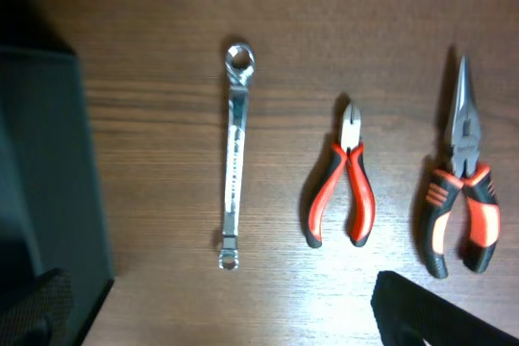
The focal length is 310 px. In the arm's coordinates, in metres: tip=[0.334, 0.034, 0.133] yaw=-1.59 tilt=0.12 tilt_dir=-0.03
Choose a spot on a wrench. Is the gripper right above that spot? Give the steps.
Wrench: at (240, 75)
Where the gripper would land: (223, 161)
Offset right in the image: about 0.011 m
Offset up in the image: about 0.060 m
Image right, in the arm's axes = (cos(yaw), sin(yaw)) = (cos(-1.59), sin(-1.59)) = (-0.019, -1.000)
Image up, in the arm's axes = (-sin(yaw), cos(yaw)) = (1.000, -0.019)
Move = offset right * image right + offset up * image up = 0.011 * (-0.019, -1.000) + 0.060 * (1.000, -0.019) = (0.060, -0.012) m
New position = tip + move = (0.334, 0.034) + (0.060, -0.012) = (0.394, 0.022) m
Distance to move = sqrt(0.060^2 + (-0.012)^2) = 0.061 m
Lined up (within 0.02 m)? 0.061 >= 0.02, so no
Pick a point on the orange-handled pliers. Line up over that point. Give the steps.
Orange-handled pliers: at (347, 155)
Where the gripper would land: (223, 161)
Offset right in the image: about 0.087 m
Offset up in the image: about 0.007 m
Image right, in the arm's axes = (cos(yaw), sin(yaw)) = (cos(-1.59), sin(-1.59)) = (-0.019, -1.000)
Image up, in the arm's axes = (-sin(yaw), cos(yaw)) = (1.000, -0.019)
Move = offset right * image right + offset up * image up = 0.087 * (-0.019, -1.000) + 0.007 * (1.000, -0.019) = (0.005, -0.087) m
New position = tip + move = (0.334, 0.034) + (0.005, -0.087) = (0.339, -0.053) m
Distance to move = sqrt(0.005^2 + (-0.087)^2) = 0.087 m
Lined up already (within 0.02 m)? 0.087 >= 0.02, so no
